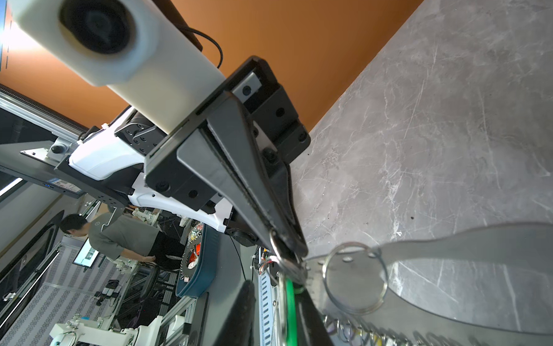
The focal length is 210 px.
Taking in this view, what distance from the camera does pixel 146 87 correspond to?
0.104 metres

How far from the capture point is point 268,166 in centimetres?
13.6

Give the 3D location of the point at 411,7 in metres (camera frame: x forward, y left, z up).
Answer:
(0.534, -0.346, 0.397)

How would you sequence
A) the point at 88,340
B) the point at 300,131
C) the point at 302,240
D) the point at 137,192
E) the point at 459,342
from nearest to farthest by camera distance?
1. the point at 302,240
2. the point at 300,131
3. the point at 459,342
4. the point at 137,192
5. the point at 88,340

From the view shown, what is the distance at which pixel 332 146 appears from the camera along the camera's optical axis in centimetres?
51.6

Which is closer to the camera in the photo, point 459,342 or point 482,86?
point 459,342

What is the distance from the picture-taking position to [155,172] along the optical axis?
4.63 inches

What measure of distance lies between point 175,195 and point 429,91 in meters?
0.431

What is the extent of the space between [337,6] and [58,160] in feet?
2.922

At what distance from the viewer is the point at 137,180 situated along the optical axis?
40.3 centimetres

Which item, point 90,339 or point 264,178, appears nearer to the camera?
point 264,178

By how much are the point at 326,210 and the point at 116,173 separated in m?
0.413

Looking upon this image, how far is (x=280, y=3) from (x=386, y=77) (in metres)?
0.306

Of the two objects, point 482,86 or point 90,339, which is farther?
point 90,339

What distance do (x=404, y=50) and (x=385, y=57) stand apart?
4.9 cm

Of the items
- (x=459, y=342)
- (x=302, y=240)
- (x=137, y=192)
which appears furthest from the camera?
(x=137, y=192)

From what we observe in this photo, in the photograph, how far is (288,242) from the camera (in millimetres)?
82

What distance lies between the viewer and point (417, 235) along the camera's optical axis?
28.2 cm

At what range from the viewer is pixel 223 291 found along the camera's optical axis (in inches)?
24.29

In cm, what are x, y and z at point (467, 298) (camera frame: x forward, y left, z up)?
(22.0, -19.7, -12.1)

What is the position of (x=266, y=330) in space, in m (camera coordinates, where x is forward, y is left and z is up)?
(0.417, 0.020, -0.293)

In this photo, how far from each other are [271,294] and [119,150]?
1.238ft

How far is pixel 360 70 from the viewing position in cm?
61.1
